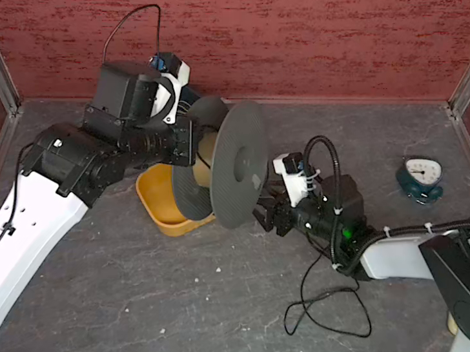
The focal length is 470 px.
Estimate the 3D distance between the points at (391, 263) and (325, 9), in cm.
60.3
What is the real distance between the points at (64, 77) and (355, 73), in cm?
75.7
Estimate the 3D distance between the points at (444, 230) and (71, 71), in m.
0.970
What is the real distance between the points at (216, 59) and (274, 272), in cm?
53.2
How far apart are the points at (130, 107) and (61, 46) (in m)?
0.711
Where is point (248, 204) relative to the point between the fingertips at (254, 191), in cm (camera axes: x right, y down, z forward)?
-1.5, 2.1, -3.0
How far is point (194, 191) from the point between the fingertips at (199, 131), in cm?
9.3
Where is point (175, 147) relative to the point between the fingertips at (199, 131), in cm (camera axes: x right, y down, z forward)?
-2.7, 2.4, -9.5
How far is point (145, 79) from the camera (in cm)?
51.1
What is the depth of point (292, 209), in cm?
84.2
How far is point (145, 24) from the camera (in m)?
1.067
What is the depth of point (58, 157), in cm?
46.8
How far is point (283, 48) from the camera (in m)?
1.135
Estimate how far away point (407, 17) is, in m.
1.063
